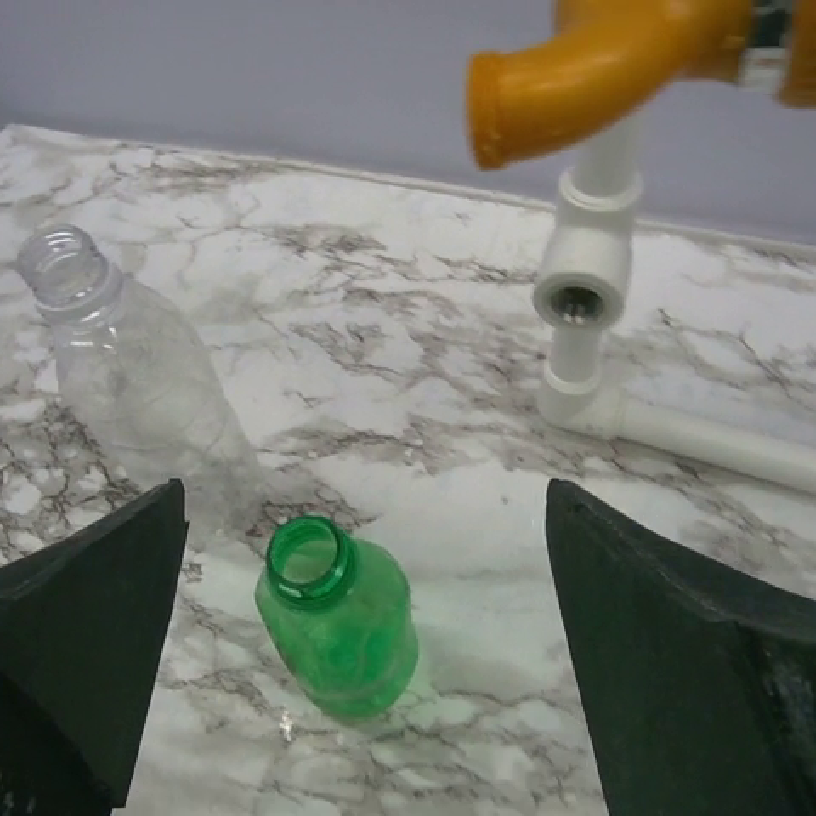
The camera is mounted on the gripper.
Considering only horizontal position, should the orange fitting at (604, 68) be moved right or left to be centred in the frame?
Left
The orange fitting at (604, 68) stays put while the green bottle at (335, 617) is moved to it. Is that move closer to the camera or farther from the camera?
Closer
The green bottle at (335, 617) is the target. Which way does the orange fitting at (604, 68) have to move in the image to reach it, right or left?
Left
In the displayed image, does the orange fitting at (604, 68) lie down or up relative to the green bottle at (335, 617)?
Up
